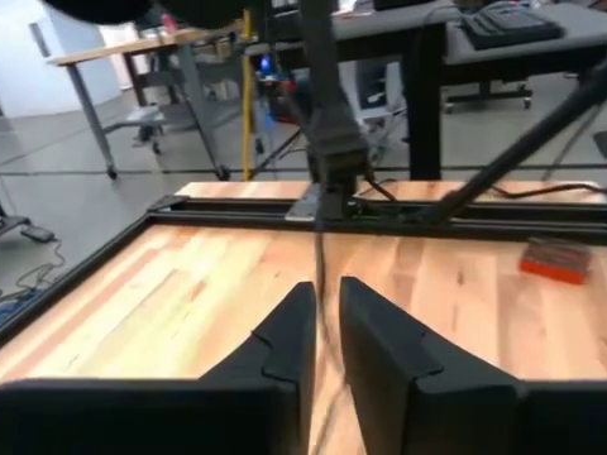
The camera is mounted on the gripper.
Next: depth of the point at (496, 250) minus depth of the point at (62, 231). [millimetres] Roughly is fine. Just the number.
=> -2040
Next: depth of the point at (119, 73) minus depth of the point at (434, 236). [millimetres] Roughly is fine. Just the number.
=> 4327
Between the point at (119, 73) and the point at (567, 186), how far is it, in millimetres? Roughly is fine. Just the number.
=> 5351
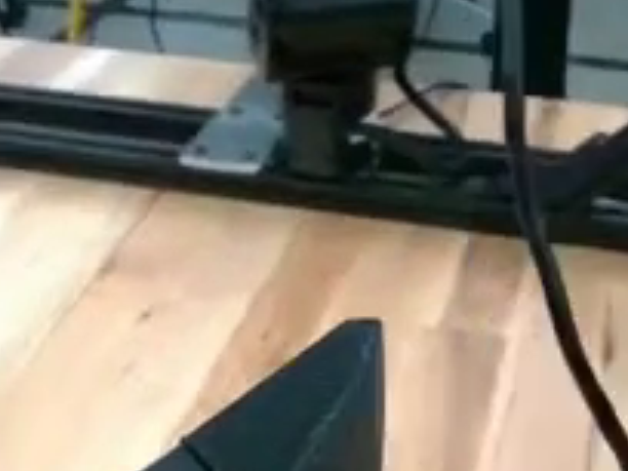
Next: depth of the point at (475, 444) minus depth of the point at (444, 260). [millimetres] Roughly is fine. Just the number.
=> -112
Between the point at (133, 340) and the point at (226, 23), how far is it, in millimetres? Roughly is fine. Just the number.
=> 2390
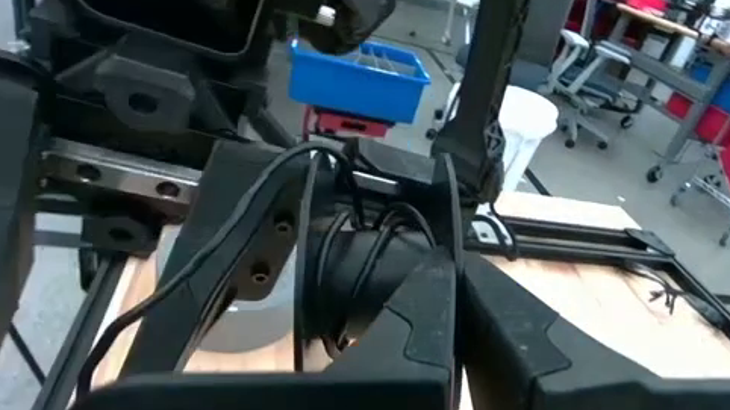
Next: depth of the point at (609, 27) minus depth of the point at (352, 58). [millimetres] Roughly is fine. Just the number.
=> 1667
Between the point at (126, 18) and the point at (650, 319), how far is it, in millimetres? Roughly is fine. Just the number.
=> 663
